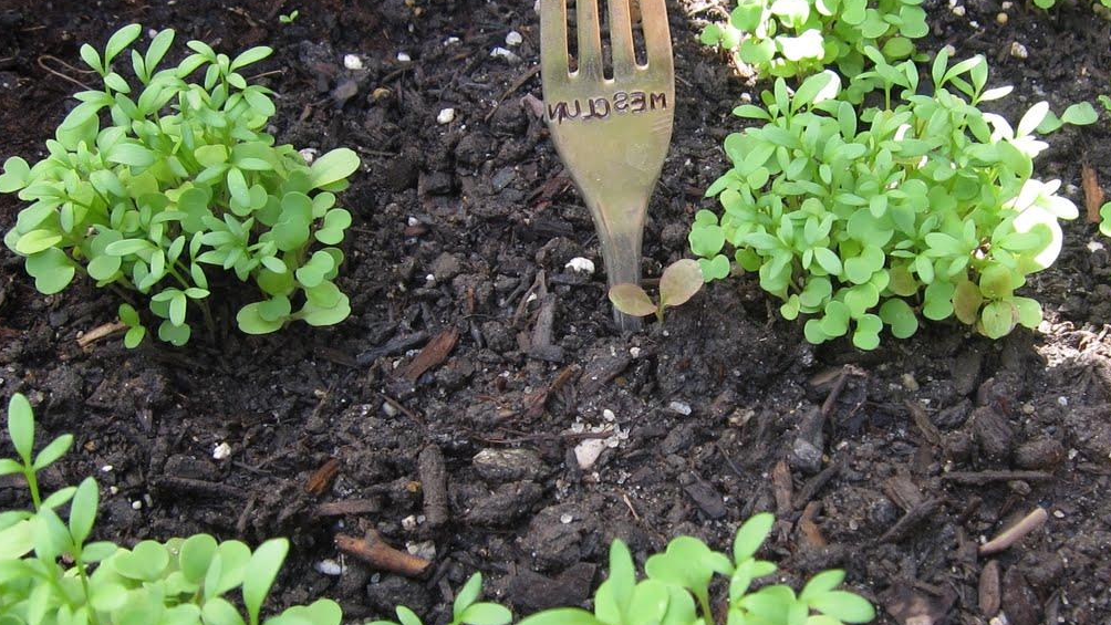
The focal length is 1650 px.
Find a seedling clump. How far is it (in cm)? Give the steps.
Location: (886, 201)
Edge pixels: (702, 211), (1070, 205)
Apparent size = sqrt((1070 - 702)^2 + (211 - 205)^2) = 368 px
Actual size ≈ 7.0 cm
Distance = focal length * actual size / apparent size = 1650 * 7.0 / 368 = 31.4 cm
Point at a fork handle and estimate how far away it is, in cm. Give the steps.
Location: (622, 264)
Edge pixels: (621, 231), (626, 332)
Apparent size = sqrt((626 - 621)^2 + (332 - 231)^2) = 101 px
Actual size ≈ 2.0 cm
Distance = focal length * actual size / apparent size = 1650 * 2.0 / 101 = 32.7 cm
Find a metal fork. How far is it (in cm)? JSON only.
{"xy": [595, 100], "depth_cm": 32.4}
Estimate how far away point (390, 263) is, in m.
0.347
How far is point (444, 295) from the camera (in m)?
0.343
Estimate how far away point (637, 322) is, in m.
0.330
